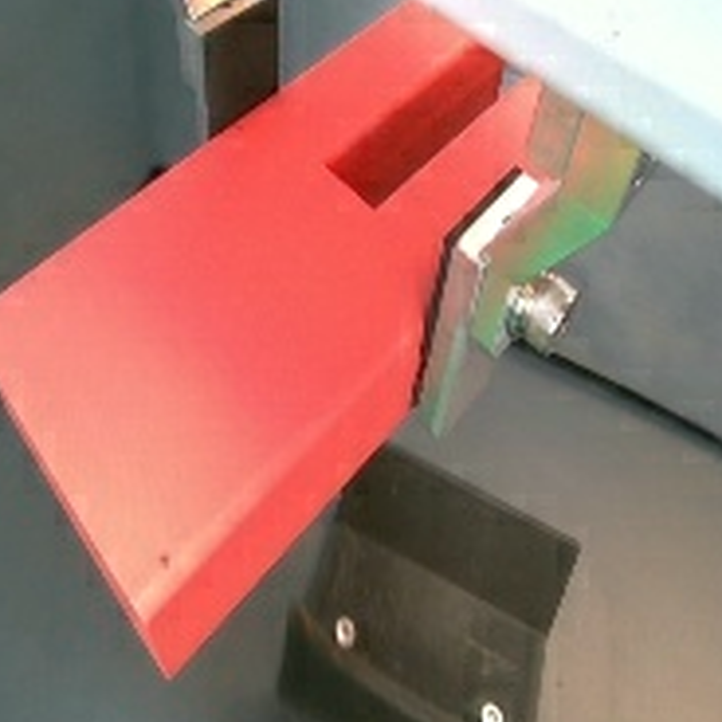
Operator: Quick check: how far is the point at [586, 570] from the point at [92, 49] in centimeters? Digits only.
Robot: 40.1
Operator: Now determine: the point at [421, 476] or the point at [92, 49], which is farther from the camera?
Robot: point at [92, 49]
Operator: what is distance of the point at [213, 292] to the camera
In centimeters, please. Digits only.
Robot: 12.8
